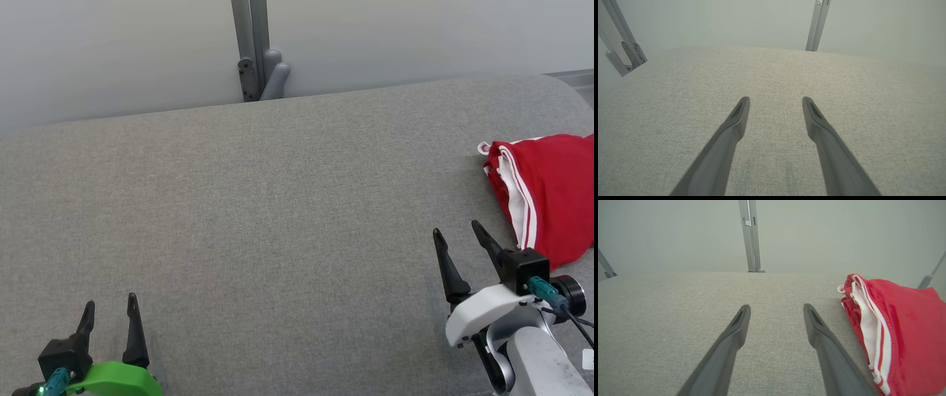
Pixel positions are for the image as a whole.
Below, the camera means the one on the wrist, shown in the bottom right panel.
whether pixel x=685, y=259 is farther from the viewer than the garment at x=896, y=333
Answer yes or no.
Yes
Which sits in front relative to the camera, pixel x=746, y=367 or pixel x=842, y=266?
Pixel x=746, y=367
Is pixel x=647, y=363 or pixel x=836, y=228 the nearer one?
Pixel x=647, y=363
Depth-wise, pixel x=692, y=212 or pixel x=808, y=371: which comes first?
Pixel x=808, y=371
What is the true 3D distance from pixel x=836, y=228 to the garment at x=896, y=333?
61.4 cm
